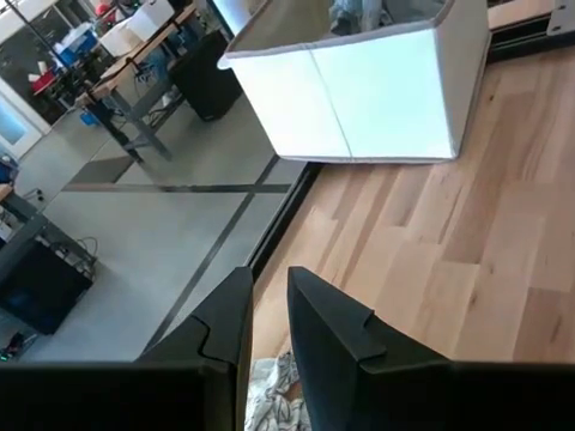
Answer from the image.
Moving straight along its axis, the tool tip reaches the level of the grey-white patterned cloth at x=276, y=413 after 186 millimetres.
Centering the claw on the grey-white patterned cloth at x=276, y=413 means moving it 26 millimetres to the right and 244 millimetres down.
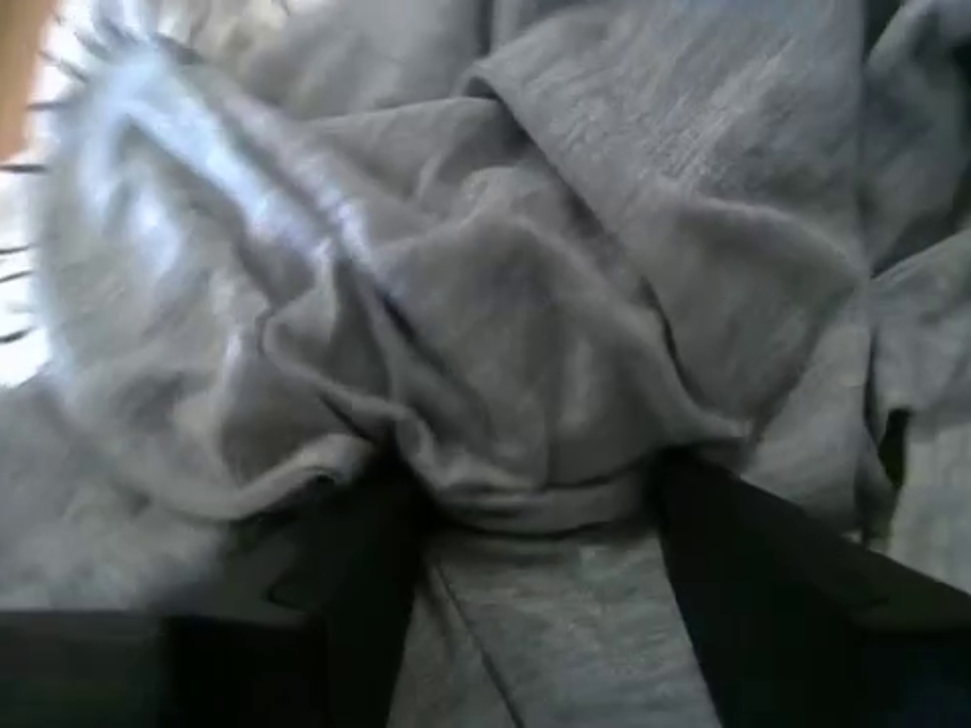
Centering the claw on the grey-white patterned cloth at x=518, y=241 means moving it 5 millimetres to the left and 40 millimetres up.
